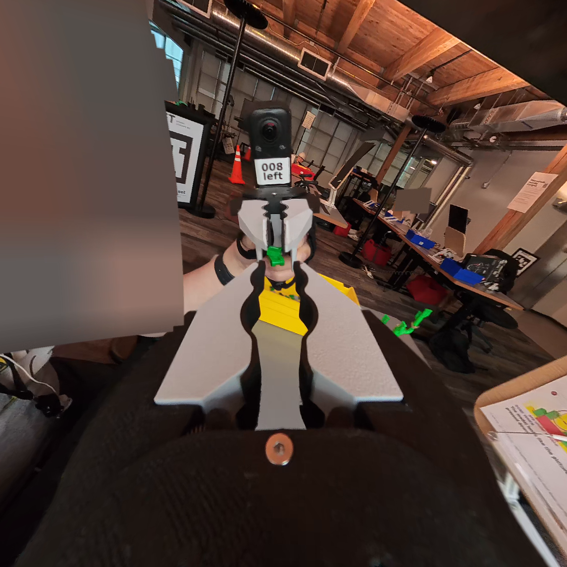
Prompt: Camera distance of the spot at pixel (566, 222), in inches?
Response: 189.8 inches

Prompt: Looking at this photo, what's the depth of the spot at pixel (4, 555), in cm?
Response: 20.5 centimeters

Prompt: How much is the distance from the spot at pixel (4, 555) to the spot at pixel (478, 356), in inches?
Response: 136.4 inches

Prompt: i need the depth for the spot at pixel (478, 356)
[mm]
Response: 2635 millimeters

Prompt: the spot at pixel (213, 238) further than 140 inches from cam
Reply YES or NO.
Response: NO

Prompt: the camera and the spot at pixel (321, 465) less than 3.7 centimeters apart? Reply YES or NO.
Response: NO

